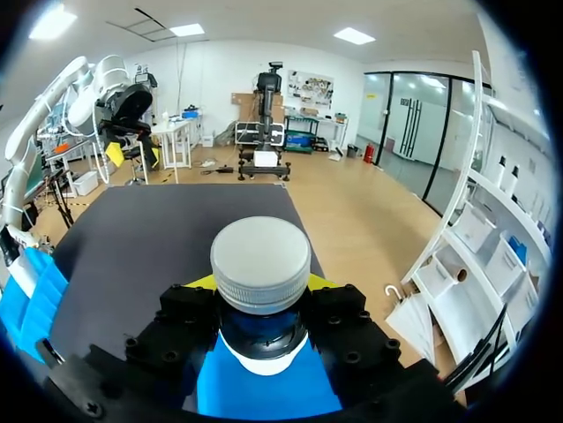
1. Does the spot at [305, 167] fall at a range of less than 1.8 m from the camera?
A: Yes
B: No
B
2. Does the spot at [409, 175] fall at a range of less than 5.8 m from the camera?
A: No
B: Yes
B
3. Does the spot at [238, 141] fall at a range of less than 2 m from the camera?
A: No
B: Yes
A
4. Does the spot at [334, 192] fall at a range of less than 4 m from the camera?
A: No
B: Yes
B
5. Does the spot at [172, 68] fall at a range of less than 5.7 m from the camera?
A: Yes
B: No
A
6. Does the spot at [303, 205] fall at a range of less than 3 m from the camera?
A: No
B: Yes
B
